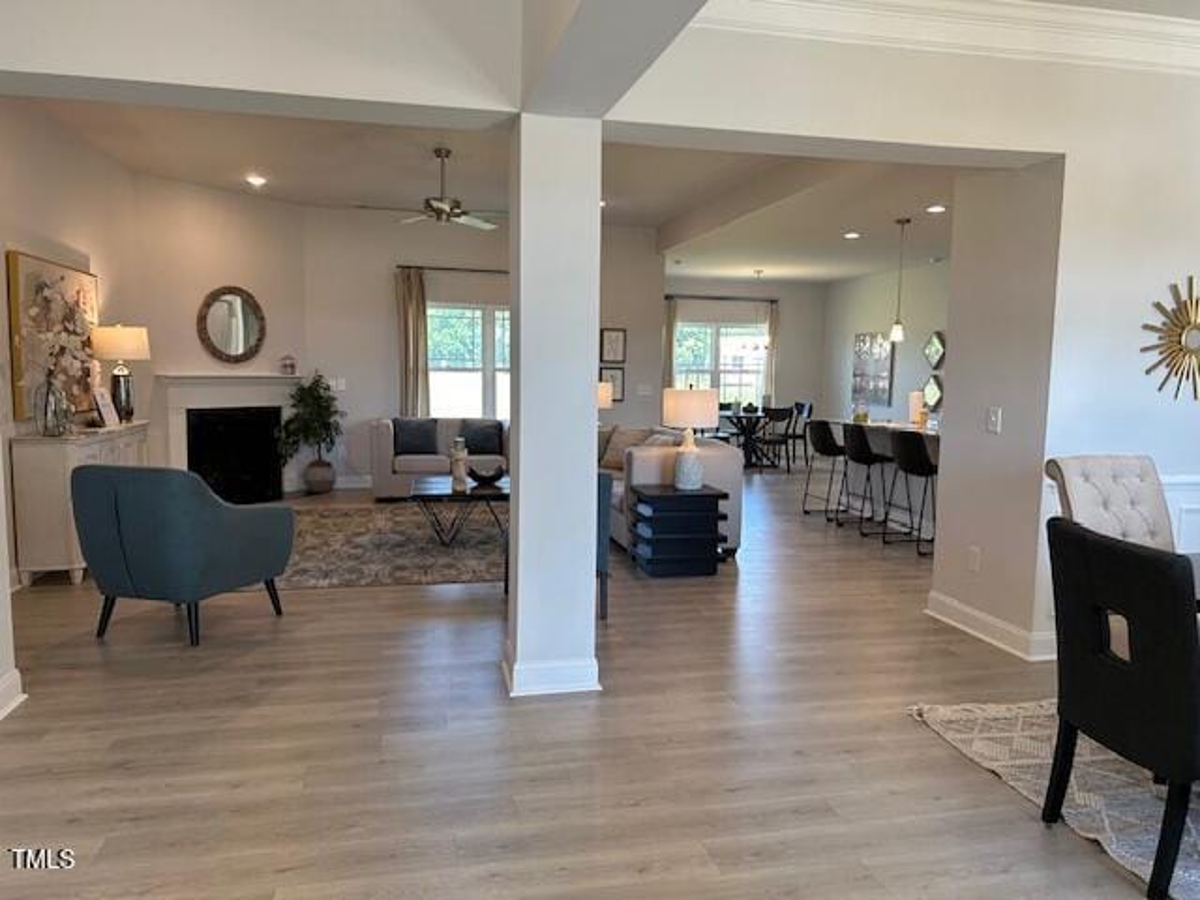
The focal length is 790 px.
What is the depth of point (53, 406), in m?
4.953
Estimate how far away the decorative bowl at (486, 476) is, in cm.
575.8
